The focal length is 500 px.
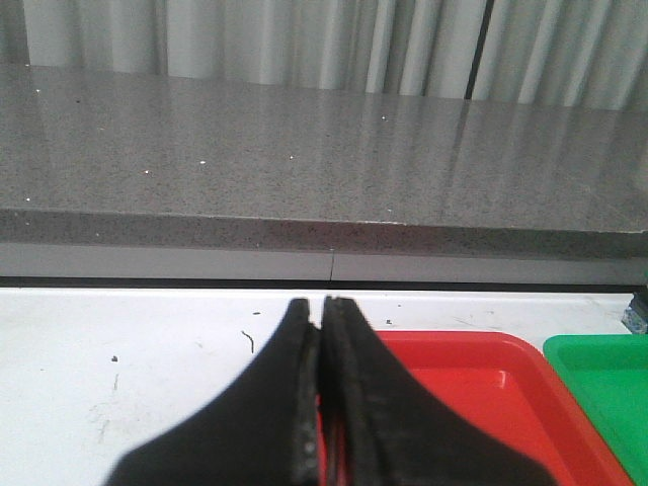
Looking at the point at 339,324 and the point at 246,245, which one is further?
the point at 246,245

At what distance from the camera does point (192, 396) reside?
437 mm

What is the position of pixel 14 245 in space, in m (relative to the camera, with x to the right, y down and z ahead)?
(-0.328, 0.026, 0.530)

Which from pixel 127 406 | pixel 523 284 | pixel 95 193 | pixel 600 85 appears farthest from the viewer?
pixel 600 85

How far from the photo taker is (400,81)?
1.14 m

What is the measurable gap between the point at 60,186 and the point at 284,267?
26.6cm

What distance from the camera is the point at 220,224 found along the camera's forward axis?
0.54 metres

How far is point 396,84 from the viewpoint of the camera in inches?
45.13

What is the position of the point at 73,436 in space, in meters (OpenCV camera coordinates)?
(-0.196, 0.169, 0.391)

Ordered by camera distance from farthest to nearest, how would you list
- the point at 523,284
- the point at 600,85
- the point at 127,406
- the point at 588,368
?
1. the point at 600,85
2. the point at 523,284
3. the point at 588,368
4. the point at 127,406

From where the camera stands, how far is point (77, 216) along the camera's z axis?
518 millimetres

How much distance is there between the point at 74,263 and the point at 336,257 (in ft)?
0.96

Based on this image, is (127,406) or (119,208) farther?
(119,208)

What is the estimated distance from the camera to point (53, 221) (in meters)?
0.52

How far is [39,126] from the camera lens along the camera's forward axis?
72.3cm

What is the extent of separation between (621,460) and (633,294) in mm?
280

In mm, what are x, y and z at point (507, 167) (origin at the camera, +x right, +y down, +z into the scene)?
(281, -81, 766)

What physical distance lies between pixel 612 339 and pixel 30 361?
0.56 meters

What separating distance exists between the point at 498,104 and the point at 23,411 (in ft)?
3.55

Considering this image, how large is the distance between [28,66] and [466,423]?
1192mm

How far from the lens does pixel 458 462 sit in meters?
0.06

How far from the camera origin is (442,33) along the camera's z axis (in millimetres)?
1090
